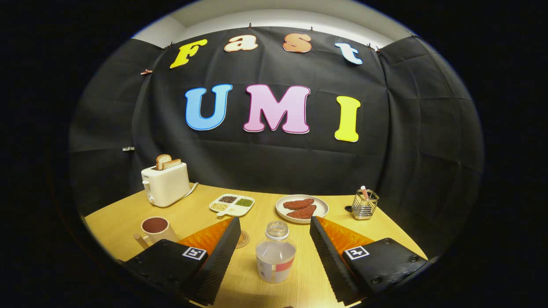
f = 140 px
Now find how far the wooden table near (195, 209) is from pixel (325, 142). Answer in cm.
73.0
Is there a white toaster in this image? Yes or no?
yes
